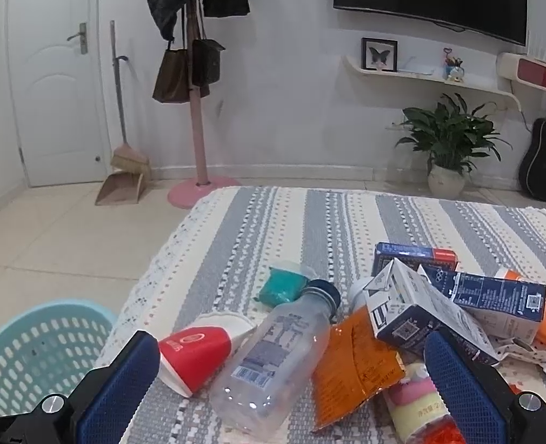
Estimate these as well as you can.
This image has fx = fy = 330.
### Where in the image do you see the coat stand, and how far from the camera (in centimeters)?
(198, 135), 150.3 cm

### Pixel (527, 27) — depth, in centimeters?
approx. 122.0 cm

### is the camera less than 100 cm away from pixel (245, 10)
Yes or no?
no

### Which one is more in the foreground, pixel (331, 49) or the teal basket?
the teal basket

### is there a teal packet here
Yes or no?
yes

